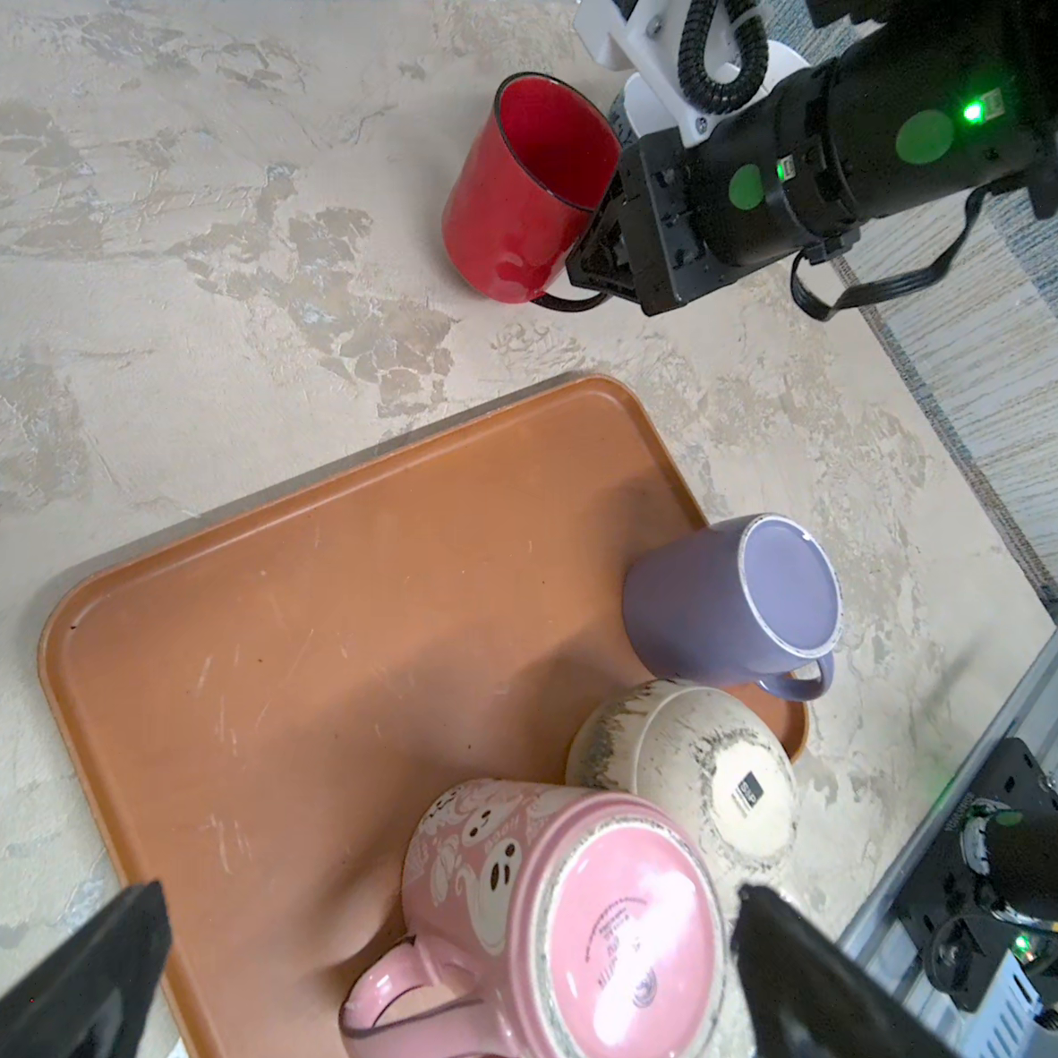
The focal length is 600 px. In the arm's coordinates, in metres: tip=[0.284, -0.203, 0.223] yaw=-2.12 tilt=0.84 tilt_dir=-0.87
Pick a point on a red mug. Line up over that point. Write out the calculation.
Red mug: pixel (533, 191)
Where the gripper would land: (292, 779)
Offset right in the image ≈ 0.099 m
Offset up in the image ≈ 0.285 m
Image right, in the arm's axes = (cos(yaw), sin(yaw)) = (cos(-2.12), sin(-2.12)) = (-0.522, -0.853)
Image up, in the arm's axes = (-sin(yaw), cos(yaw)) = (0.853, -0.522)
Move = offset right × image right + offset up × image up = 0.099 × (-0.522, -0.853) + 0.285 × (0.853, -0.522) = (0.191, -0.233) m
Target = tip + move = (0.284, -0.203) + (0.191, -0.233) = (0.475, -0.436) m
Length of the move = √(0.191² + (-0.233)²) = 0.301 m
Lined up before moving (within 0.02 m)? 0.301 ≥ 0.02, so no
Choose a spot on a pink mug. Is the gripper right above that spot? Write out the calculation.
Pink mug: pixel (564, 920)
Where the gripper would land: (292, 779)
Offset right in the image ≈ 0.075 m
Offset up in the image ≈ -0.035 m
Image right, in the arm's axes = (cos(yaw), sin(yaw)) = (cos(-2.12), sin(-2.12)) = (-0.522, -0.853)
Image up, in the arm's axes = (-sin(yaw), cos(yaw)) = (0.853, -0.522)
Move = offset right × image right + offset up × image up = 0.075 × (-0.522, -0.853) + (-0.035) × (0.853, -0.522) = (-0.069, -0.046) m
Target = tip + move = (0.284, -0.203) + (-0.069, -0.046) = (0.215, -0.249) m
Length of the move = √((-0.069)² + (-0.046)²) = 0.083 m
Lined up (within 0.02 m)? 0.083 ≥ 0.02, so no
